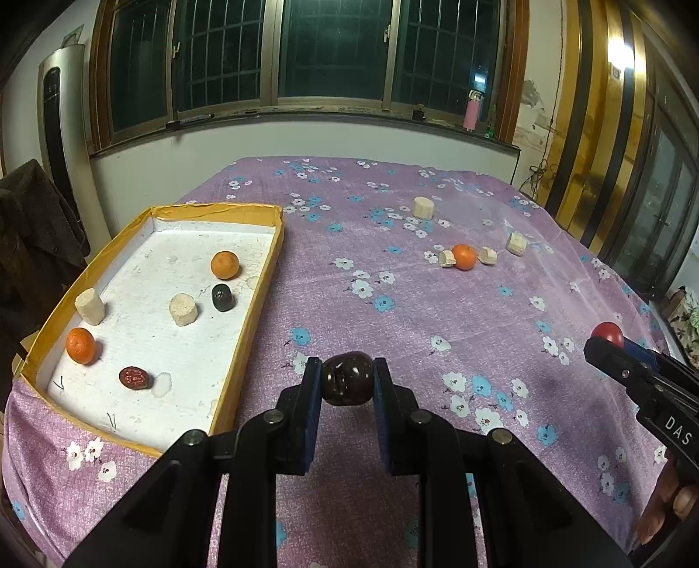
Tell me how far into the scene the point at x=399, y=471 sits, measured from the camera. 2.6 in
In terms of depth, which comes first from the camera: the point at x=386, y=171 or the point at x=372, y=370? the point at x=372, y=370
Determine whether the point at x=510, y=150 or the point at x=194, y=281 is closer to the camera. the point at x=194, y=281
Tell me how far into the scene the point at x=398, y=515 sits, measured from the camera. 4.8 in
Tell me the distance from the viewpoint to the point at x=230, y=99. 45.1 in
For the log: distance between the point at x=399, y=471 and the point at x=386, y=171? 25.8 in
